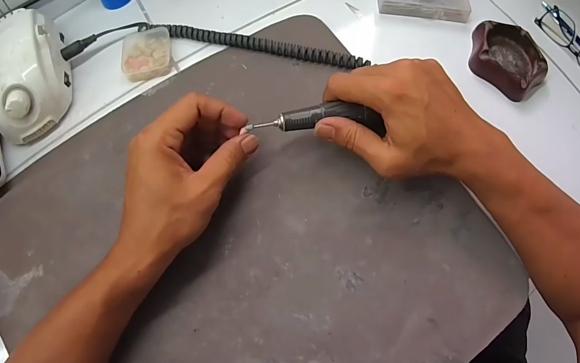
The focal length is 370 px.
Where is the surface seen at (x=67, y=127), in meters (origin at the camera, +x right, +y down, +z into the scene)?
(-0.246, -0.050, 0.354)

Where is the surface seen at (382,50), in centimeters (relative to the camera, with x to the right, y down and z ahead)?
(9.8, -13.9, 37.0)

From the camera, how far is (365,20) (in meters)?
0.393

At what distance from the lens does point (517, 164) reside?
0.262m

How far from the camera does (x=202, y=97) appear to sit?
0.278 metres

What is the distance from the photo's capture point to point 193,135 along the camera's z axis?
318 millimetres

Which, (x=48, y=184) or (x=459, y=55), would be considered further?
(x=459, y=55)

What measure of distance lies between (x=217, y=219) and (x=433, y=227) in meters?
0.193

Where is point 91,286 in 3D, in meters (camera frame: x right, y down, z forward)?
(-0.150, 0.084, 0.247)

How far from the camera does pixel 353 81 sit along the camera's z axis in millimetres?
286

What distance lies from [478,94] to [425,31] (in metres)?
0.099

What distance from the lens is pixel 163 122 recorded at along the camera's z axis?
0.862 feet

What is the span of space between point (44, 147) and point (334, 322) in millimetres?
348

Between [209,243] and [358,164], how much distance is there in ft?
0.498

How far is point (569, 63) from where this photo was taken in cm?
38.0

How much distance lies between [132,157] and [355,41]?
0.258 meters

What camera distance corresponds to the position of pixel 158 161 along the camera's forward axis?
259mm

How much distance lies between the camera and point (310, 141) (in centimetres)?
34.5

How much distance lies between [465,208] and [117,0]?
46.9 centimetres
